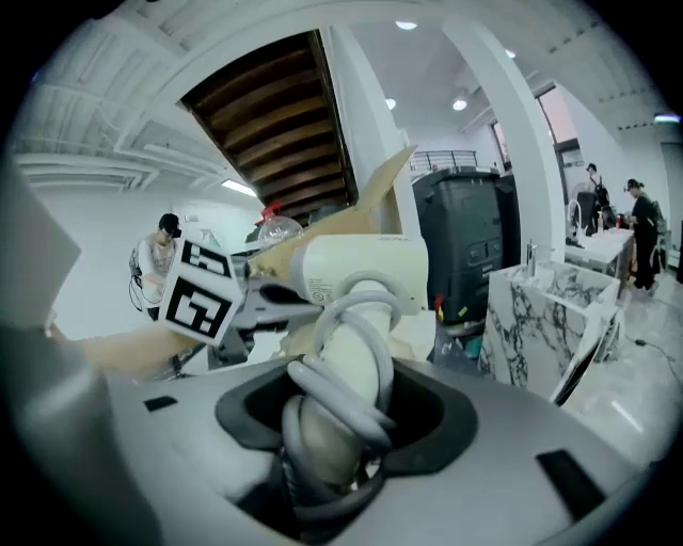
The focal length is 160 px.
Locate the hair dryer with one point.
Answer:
(359, 271)

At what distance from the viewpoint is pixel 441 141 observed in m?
4.720

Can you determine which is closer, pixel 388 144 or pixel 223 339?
pixel 223 339

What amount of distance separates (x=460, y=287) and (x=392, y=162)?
30.90 inches

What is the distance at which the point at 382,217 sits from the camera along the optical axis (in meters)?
1.044

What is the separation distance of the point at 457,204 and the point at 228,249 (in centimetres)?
365.7

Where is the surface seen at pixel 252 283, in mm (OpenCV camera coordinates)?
(-123, 7, 198)

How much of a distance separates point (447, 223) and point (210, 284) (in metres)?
1.016

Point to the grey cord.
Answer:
[338, 397]

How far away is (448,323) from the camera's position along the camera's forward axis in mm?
949

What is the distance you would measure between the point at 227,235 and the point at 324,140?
2643mm

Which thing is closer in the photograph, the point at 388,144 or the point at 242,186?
the point at 388,144

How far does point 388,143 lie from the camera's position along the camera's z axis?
0.639 meters

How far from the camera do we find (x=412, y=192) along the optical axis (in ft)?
2.305

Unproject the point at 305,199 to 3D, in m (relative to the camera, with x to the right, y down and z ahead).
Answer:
(-0.610, -1.226, 2.339)

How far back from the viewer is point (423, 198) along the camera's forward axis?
84.8 centimetres

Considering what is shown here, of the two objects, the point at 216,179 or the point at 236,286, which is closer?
the point at 236,286

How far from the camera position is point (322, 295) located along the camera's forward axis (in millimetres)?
126

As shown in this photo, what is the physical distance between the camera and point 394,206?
76.5 centimetres
